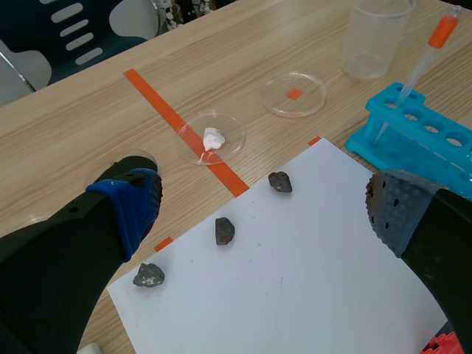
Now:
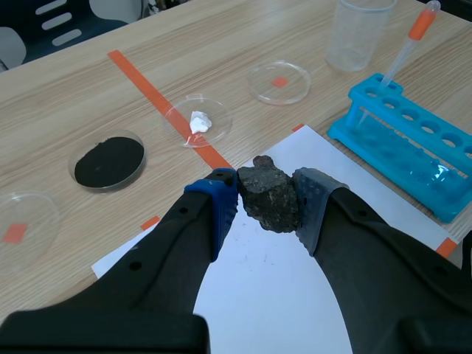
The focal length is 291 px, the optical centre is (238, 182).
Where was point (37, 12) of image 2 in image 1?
[61, 35]
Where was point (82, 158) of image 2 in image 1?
[98, 179]
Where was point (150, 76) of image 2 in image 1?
[164, 93]
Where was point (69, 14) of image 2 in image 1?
[91, 34]
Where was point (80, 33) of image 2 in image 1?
[101, 51]
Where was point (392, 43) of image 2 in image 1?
[413, 46]
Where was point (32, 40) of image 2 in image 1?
[57, 60]
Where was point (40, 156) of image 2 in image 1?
[58, 177]
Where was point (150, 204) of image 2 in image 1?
[164, 224]
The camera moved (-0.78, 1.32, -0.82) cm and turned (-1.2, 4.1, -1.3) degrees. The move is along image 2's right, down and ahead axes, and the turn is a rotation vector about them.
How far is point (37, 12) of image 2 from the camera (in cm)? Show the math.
Match in image 1: (61, 35)
Lens distortion: small
Without the rotation = (61, 35) rotated by (1.2, -4.1, 1.3) degrees = (33, 15)
Shift in x = 33 - 37 = -4 px, too small to triangulate
Depth: about 90.6 cm
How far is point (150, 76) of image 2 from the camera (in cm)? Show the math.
Match in image 1: (164, 93)
Lens distortion: small
Without the rotation = (164, 93) rotated by (1.2, -4.1, 1.3) degrees = (143, 82)
Shift in x = 143 - 150 = -7 px, too small to triangulate
Depth: about 44.1 cm
